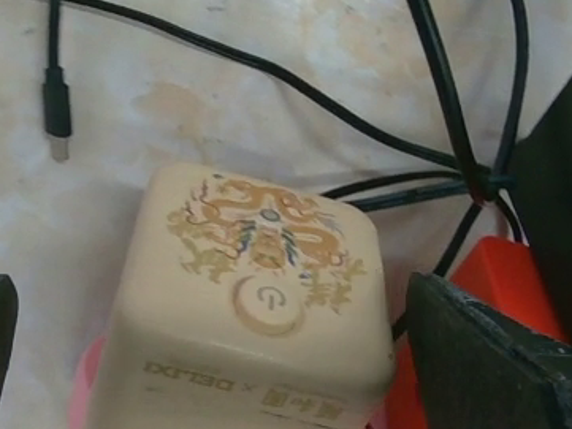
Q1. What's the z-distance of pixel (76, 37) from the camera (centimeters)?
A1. 19.5cm

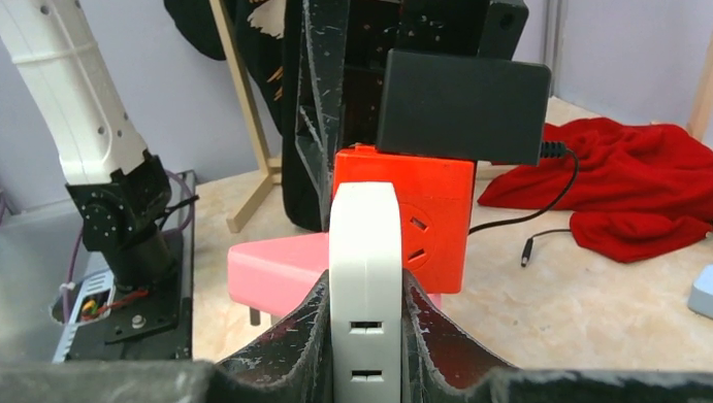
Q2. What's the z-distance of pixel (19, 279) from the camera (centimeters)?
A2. 58.1cm

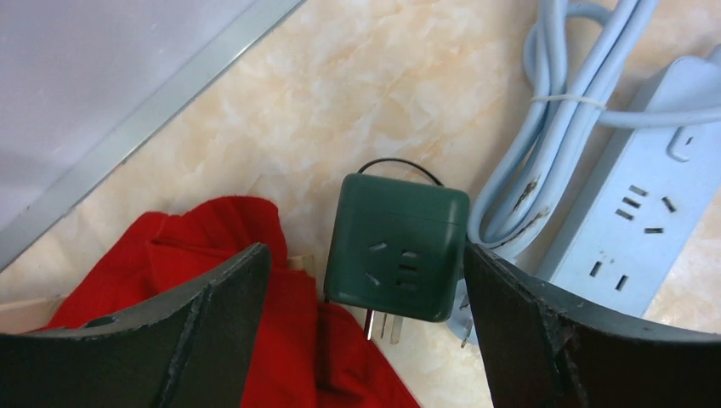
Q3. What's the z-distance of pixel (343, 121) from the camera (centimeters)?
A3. 21.8cm

